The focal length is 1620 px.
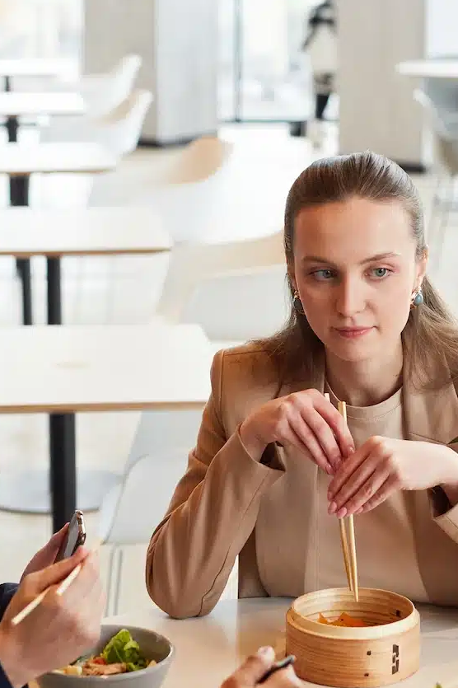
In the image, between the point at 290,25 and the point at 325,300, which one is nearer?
the point at 325,300

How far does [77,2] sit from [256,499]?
12737mm

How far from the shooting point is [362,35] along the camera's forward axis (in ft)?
38.6

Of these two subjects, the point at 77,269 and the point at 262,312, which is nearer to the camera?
the point at 262,312

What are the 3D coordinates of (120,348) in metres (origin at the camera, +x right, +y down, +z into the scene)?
(-0.24, 0.01, 3.64)

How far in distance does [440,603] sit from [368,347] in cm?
36

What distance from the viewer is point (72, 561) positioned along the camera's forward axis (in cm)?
178

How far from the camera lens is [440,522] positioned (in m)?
2.04

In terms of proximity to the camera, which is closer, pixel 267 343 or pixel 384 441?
pixel 384 441

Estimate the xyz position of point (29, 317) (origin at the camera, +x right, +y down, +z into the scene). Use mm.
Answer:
(-817, -108, 6684)

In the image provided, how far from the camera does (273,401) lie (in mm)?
2136

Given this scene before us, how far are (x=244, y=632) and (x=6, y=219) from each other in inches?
130

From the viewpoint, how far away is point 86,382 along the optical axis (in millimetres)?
3364

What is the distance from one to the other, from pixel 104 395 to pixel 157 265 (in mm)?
5772

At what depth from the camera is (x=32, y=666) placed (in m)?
1.76

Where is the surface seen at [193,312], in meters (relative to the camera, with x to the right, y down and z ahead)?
(-0.10, -0.09, 4.55)

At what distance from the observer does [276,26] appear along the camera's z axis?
1420 cm

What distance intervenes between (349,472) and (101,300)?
6.30m

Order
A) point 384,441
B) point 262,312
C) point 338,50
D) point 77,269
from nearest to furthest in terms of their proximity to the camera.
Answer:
point 384,441, point 262,312, point 77,269, point 338,50

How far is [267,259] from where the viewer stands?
4540 millimetres

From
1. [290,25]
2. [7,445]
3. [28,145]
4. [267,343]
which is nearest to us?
[267,343]

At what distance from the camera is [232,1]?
45.7 feet

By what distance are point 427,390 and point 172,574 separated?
43cm
